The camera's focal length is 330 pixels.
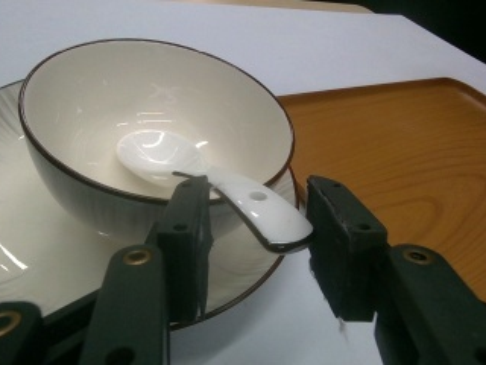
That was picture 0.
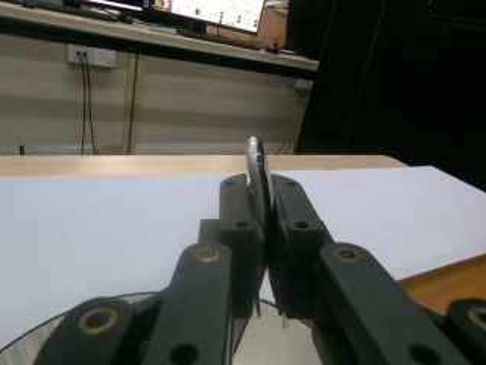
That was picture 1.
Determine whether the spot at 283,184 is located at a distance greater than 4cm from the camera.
yes
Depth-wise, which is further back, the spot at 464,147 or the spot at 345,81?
the spot at 345,81
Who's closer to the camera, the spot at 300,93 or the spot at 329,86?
the spot at 329,86
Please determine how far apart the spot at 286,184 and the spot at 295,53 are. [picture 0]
27.2cm
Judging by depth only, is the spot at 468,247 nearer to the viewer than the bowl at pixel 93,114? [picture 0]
no
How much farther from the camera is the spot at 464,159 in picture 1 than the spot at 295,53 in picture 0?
85.8cm
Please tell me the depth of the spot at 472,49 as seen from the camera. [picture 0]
117.8cm
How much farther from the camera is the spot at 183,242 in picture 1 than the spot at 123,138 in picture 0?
11.9cm
